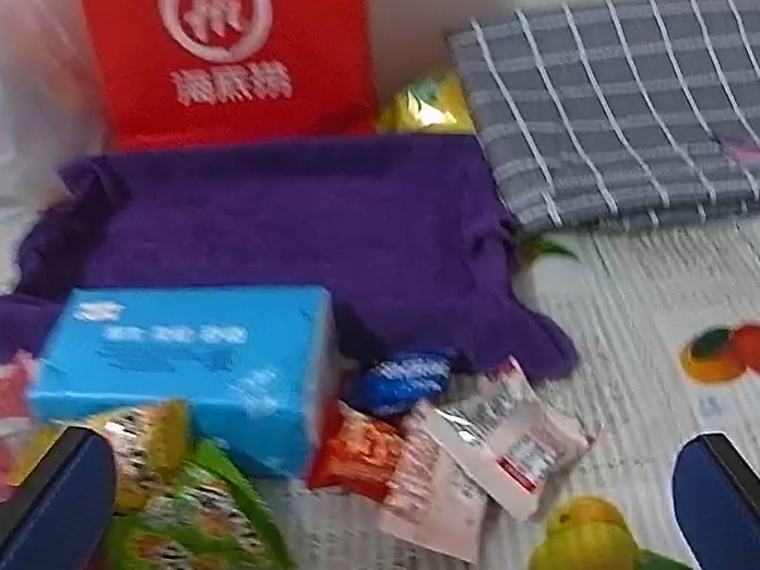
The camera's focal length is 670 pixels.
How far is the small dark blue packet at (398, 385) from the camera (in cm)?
35.9
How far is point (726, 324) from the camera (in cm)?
39.2
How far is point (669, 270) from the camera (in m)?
0.441
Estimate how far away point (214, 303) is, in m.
0.353
